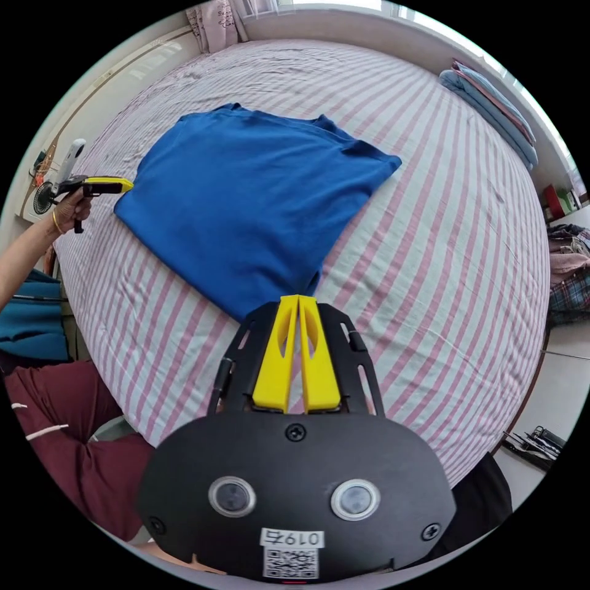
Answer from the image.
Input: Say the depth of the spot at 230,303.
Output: I'd say 29.1 cm.
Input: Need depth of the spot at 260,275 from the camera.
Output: The depth is 29.3 cm.
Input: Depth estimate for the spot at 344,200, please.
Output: Looks like 28.6 cm.
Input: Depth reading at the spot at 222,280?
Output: The camera is 29.5 cm from the spot at 222,280.
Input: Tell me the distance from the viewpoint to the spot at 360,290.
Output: Roughly 29.0 cm from the viewpoint.
